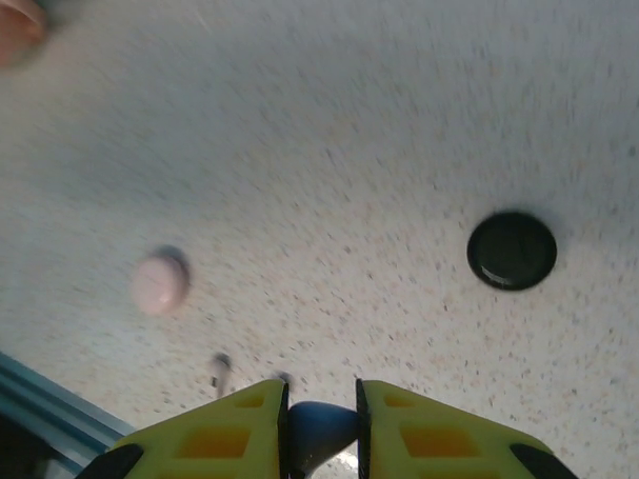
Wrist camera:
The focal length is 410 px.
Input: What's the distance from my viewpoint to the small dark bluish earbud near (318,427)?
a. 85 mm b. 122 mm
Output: a
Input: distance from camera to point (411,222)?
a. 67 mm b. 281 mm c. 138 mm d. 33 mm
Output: b
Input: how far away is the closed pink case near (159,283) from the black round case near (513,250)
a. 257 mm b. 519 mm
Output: a
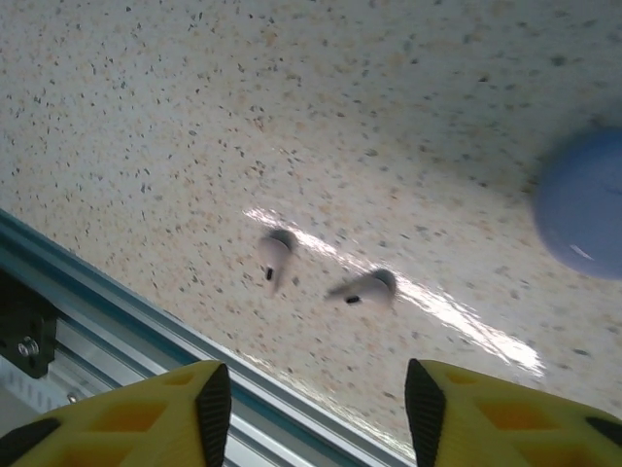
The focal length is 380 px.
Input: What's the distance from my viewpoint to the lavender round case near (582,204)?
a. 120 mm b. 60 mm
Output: a
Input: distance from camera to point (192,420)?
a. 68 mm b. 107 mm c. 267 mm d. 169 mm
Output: a
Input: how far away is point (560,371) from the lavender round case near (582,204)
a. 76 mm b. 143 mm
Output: a
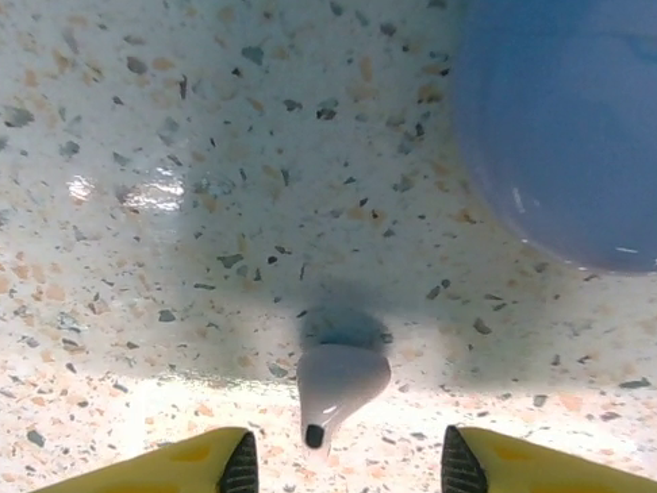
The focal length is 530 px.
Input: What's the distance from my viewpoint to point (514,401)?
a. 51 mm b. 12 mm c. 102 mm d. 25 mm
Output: c
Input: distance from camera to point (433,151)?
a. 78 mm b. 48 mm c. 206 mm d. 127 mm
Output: a
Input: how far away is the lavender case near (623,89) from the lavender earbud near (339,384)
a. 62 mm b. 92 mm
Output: a
